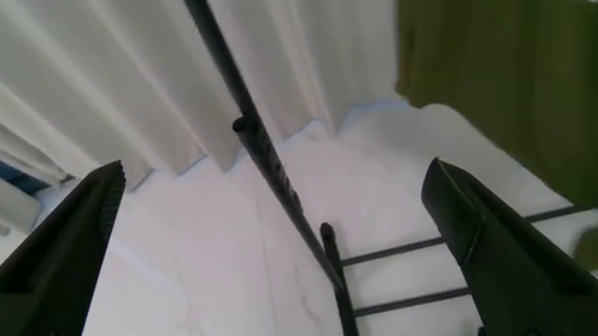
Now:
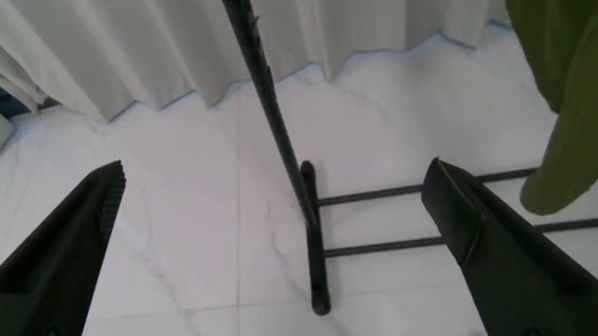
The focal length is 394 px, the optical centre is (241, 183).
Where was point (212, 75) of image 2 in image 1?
[224, 142]
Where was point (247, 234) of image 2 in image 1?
[280, 298]
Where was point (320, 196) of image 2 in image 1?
[342, 257]
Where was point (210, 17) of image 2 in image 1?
[218, 94]
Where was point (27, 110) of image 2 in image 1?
[47, 185]
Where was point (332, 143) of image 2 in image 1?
[346, 200]
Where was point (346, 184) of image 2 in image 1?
[365, 242]
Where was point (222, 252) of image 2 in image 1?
[259, 317]
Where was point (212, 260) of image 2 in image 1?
[252, 326]
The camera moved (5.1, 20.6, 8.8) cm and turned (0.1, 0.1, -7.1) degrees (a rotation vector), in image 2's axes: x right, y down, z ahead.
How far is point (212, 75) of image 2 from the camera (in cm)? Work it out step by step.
Match in image 1: (224, 142)
Lens distortion: small
Without the rotation = (224, 142) rotated by (-0.1, -0.1, 7.1) degrees = (228, 141)
Parallax in y = 141 − 75 = 66 px
Pixels from centre = 141 − 183 = -42 px
Depth = (focal length × move down − pixels from centre × move ahead) ÷ parallax = (394 × 20.6 − (-42) × 8.8) ÷ 66 = (8116.4 − (-369.6)) ÷ 66 = 8486 ÷ 66 = 128.6 cm
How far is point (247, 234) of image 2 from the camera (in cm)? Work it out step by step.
Match in image 1: (280, 298)
Lens distortion: small
Without the rotation = (280, 298) rotated by (-0.1, -0.1, 7.1) degrees = (265, 303)
Parallax in y = 303 − 234 = 69 px
Pixels from centre = 303 − 183 = 120 px
Depth = (focal length × move down − pixels from centre × move ahead) ÷ parallax = (394 × 20.6 − 120 × 8.8) ÷ 69 = (8116.4 − 1056) ÷ 69 = 7060.4 ÷ 69 = 102.3 cm
